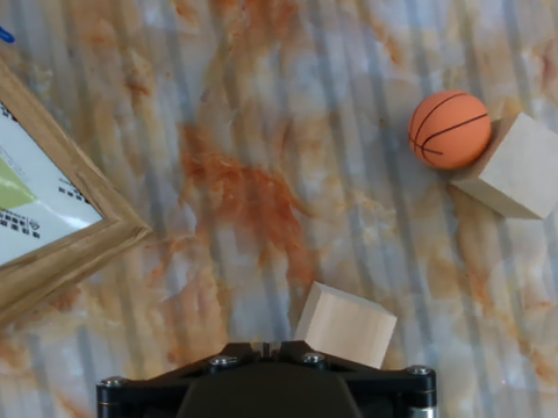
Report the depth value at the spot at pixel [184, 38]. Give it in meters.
The spot at pixel [184, 38] sits about 0.440 m away.
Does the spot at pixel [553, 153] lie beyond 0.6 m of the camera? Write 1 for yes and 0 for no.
0
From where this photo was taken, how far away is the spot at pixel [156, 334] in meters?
It's 0.440 m away.
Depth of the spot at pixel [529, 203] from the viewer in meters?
The depth is 0.386 m.
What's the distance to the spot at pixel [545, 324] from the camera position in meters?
Its depth is about 0.449 m.
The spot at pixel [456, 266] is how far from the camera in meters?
Close to 0.447 m.
